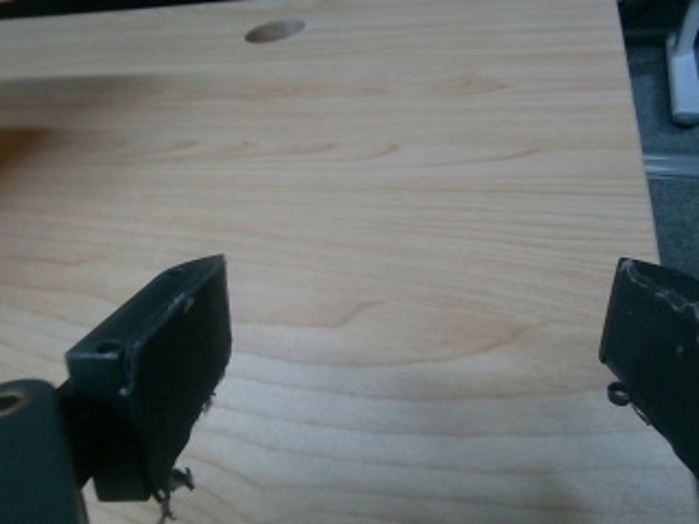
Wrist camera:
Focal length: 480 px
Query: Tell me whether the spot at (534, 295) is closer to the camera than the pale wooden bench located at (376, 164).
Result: yes
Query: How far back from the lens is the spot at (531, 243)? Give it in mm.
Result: 172 millimeters
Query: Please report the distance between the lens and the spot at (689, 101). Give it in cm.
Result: 108.1 centimeters
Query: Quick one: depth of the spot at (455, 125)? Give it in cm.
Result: 23.7 centimeters
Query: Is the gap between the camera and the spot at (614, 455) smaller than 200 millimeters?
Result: yes
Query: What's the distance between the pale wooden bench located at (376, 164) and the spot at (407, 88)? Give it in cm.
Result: 7.7 centimeters
